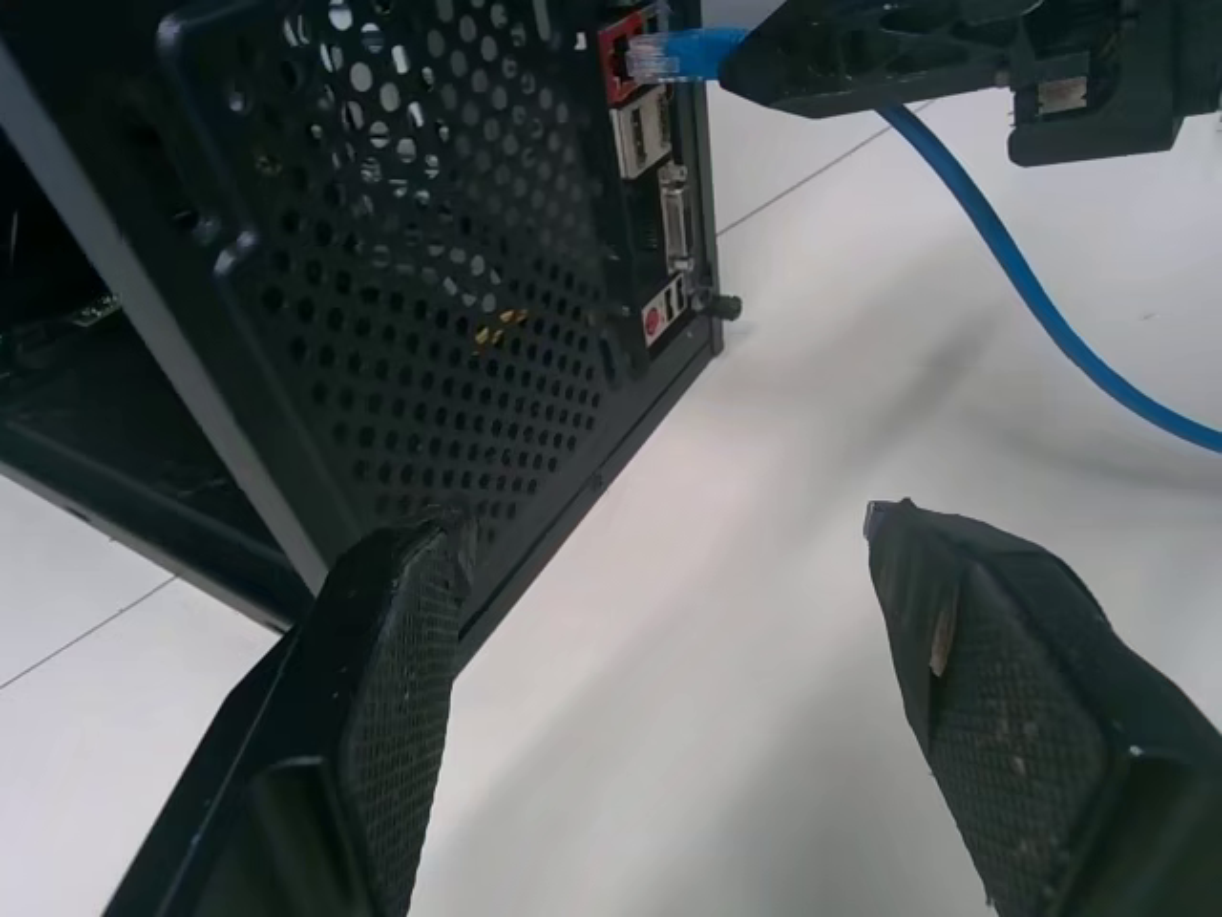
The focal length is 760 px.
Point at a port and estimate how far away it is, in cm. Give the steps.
Pixel: (642, 123)
Edge pixels: (638, 98), (651, 165)
Size in pixels = √((651 − 638)² + (165 − 98)²) = 68 px
True size ≈ 2.0 cm
Distance from the camera = focal length × true size / size in pixels = 760 × 2.0 / 68 = 22.4 cm
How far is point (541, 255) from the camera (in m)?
0.201
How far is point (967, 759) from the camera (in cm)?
7.6
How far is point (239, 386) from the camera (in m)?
0.136
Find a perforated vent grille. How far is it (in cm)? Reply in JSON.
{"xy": [422, 277], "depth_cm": 16.9}
